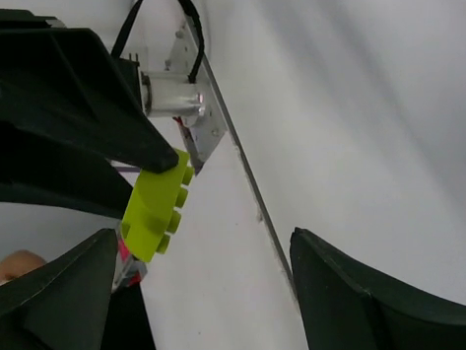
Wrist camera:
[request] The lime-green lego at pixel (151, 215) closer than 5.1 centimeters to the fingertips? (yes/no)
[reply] Yes
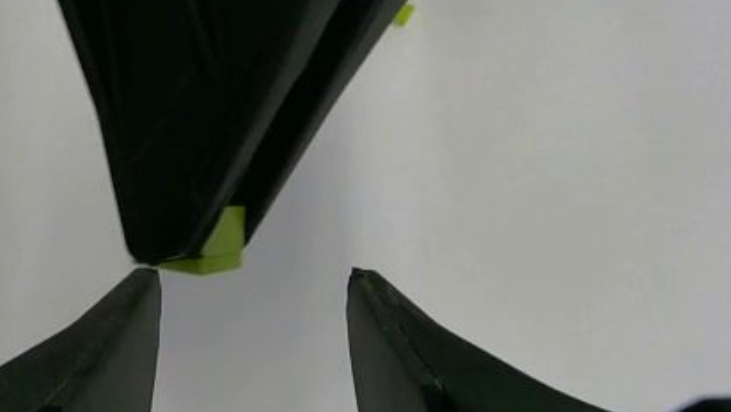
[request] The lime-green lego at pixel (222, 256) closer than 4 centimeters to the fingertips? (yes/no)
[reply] Yes
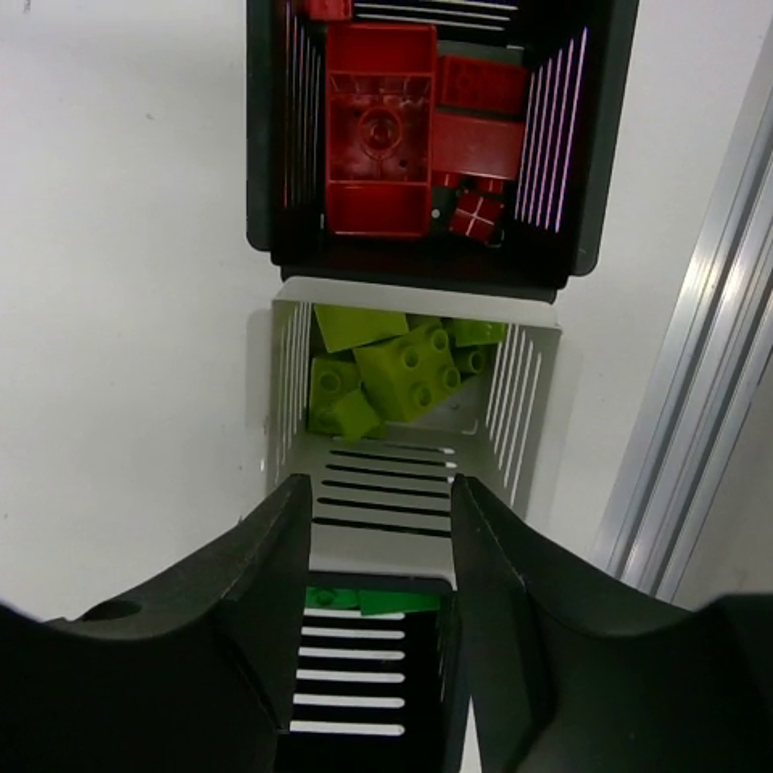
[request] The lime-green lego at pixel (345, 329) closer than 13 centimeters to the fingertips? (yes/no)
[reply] Yes
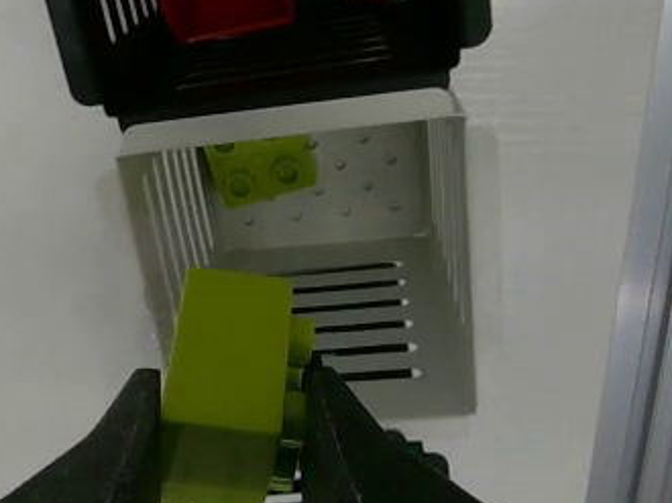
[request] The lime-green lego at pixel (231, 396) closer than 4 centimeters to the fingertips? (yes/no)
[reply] Yes
